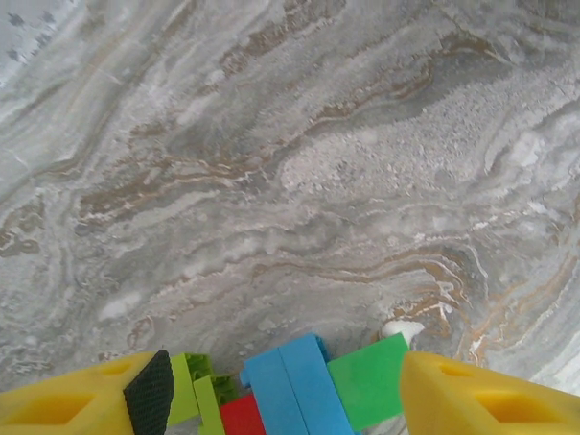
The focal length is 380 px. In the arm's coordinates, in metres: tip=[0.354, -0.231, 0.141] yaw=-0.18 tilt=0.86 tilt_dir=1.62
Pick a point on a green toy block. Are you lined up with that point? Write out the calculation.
Green toy block: at (365, 374)
Spot straight below the gripper: (333, 376)
Offset right in the image ≈ 0.014 m
Offset up in the image ≈ 0.001 m
Image right, in the arm's axes = (cos(yaw), sin(yaw)) = (cos(-0.18), sin(-0.18)) = (0.984, -0.179)
Image up, in the arm's axes = (-sin(yaw), cos(yaw)) = (0.179, 0.984)
Move = offset right × image right + offset up × image up = 0.014 × (0.984, -0.179) + 0.001 × (0.179, 0.984) = (0.014, -0.002) m
New position = tip + move = (0.354, -0.231) + (0.014, -0.002) = (0.368, -0.233) m
Distance to move = √(0.014² + (-0.002)²) = 0.014 m
Lined up (within 0.02 m)? 0.014 < 0.02, so yes
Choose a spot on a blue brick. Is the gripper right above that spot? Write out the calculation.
Blue brick: at (332, 434)
Spot straight below the gripper: (333, 376)
Offset right in the image ≈ -0.003 m
Offset up in the image ≈ -0.024 m
Image right, in the arm's axes = (cos(yaw), sin(yaw)) = (cos(-0.18), sin(-0.18)) = (0.984, -0.179)
Image up, in the arm's axes = (-sin(yaw), cos(yaw)) = (0.179, 0.984)
Move = offset right × image right + offset up × image up = -0.003 × (0.984, -0.179) + (-0.024) × (0.179, 0.984) = (-0.007, -0.023) m
New position = tip + move = (0.354, -0.231) + (-0.007, -0.023) = (0.347, -0.254) m
Distance to move = √((-0.007)² + (-0.023)²) = 0.024 m
Lined up (within 0.02 m)? 0.024 ≥ 0.02, so no
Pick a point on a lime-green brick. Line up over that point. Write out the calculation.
Lime-green brick: at (212, 427)
Spot straight below the gripper: (333, 376)
Offset right in the image ≈ -0.060 m
Offset up in the image ≈ -0.023 m
Image right, in the arm's axes = (cos(yaw), sin(yaw)) = (cos(-0.18), sin(-0.18)) = (0.984, -0.179)
Image up, in the arm's axes = (-sin(yaw), cos(yaw)) = (0.179, 0.984)
Move = offset right × image right + offset up × image up = -0.060 × (0.984, -0.179) + (-0.023) × (0.179, 0.984) = (-0.063, -0.012) m
New position = tip + move = (0.354, -0.231) + (-0.063, -0.012) = (0.291, -0.243) m
Distance to move = √((-0.063)² + (-0.012)²) = 0.064 m
Lined up already (within 0.02 m)? 0.064 ≥ 0.02, so no
